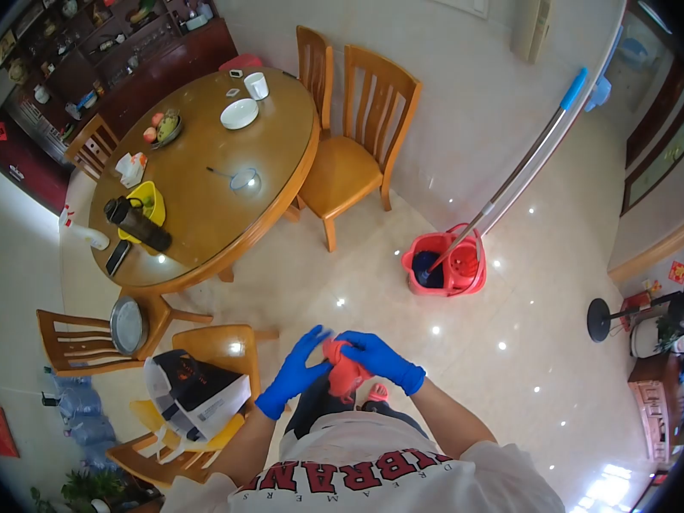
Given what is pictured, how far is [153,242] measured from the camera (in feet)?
2.35

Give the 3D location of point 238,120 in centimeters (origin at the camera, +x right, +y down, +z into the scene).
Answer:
(-38.8, -51.1, 84.2)

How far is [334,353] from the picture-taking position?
0.42 m

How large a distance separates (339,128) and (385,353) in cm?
138.5

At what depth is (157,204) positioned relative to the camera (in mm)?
737

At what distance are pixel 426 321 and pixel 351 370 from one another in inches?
43.04

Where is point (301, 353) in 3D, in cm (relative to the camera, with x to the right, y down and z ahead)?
(-7.5, 18.4, 47.4)

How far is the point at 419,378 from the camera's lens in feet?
1.25

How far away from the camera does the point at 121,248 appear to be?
30.92 inches

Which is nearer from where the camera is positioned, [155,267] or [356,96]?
[155,267]

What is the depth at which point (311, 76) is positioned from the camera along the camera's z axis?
3.946 ft

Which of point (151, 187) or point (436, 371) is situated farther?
point (436, 371)

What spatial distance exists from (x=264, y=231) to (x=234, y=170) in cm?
25.7

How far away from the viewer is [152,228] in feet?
2.20

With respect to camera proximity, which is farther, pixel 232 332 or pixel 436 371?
pixel 436 371

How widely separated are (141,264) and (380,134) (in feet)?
3.69

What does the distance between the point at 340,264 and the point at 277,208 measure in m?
0.71

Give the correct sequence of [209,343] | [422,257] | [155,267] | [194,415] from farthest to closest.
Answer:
[422,257], [209,343], [155,267], [194,415]

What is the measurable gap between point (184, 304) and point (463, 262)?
1.72m

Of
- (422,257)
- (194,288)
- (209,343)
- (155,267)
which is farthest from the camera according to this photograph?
(194,288)

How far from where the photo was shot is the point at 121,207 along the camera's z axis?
0.55 metres

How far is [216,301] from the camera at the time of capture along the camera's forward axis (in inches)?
59.43

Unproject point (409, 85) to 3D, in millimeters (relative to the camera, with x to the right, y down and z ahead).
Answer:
(242, -590, 756)
